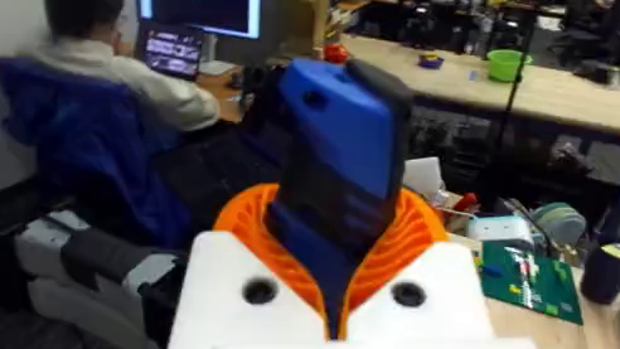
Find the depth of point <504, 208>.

1.11 meters

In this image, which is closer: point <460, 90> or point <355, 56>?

Point <460, 90>

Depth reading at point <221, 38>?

2.13 meters

